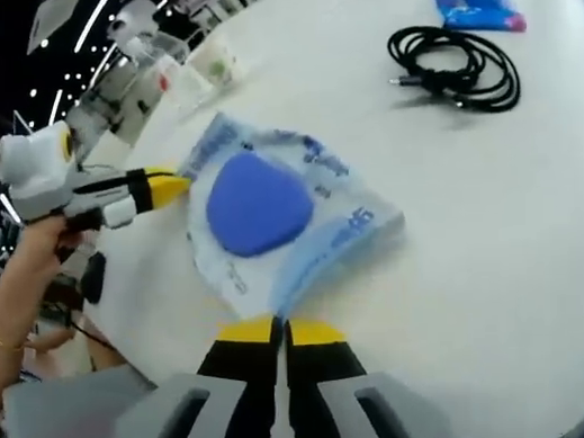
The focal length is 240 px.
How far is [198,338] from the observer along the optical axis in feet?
0.54

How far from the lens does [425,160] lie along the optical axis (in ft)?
0.43

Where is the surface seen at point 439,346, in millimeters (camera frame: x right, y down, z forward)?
(75, 64, 91)

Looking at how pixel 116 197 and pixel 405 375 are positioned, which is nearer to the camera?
pixel 405 375

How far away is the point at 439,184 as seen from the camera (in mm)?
123

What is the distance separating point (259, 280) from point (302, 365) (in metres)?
0.08

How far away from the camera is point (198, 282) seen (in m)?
0.19

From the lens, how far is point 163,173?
219 millimetres

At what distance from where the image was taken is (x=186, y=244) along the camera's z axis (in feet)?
0.71

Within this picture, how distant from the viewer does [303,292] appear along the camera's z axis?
13.8cm

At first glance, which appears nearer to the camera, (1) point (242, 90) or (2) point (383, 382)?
(2) point (383, 382)

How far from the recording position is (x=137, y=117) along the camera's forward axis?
3.96 m

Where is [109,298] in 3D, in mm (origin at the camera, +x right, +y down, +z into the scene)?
(-277, 125, 272)

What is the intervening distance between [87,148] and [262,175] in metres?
5.70

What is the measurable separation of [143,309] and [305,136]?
0.802ft

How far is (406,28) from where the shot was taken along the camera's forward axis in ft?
0.50

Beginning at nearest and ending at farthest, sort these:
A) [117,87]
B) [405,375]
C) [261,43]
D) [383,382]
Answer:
[383,382], [405,375], [261,43], [117,87]

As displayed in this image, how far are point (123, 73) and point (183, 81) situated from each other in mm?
5332

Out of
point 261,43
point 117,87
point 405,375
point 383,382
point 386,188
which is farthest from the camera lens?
point 117,87

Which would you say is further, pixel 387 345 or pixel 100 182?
pixel 100 182

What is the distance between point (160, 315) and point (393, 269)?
0.694 ft

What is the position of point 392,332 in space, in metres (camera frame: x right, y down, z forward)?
(0.053, 0.059, 0.106)

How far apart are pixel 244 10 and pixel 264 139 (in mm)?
951
